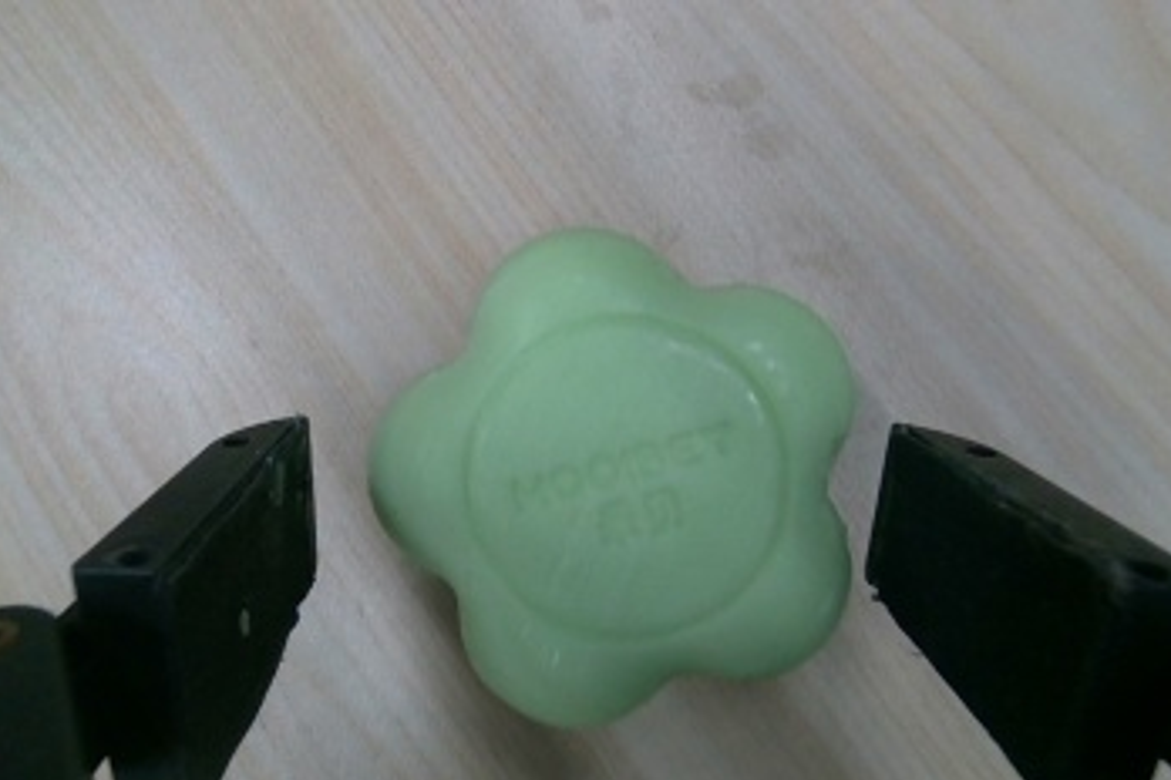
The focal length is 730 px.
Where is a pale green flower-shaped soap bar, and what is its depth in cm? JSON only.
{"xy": [604, 458], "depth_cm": 8.8}
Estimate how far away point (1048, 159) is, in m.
0.12
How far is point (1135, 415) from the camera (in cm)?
12.0
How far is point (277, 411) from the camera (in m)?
0.13
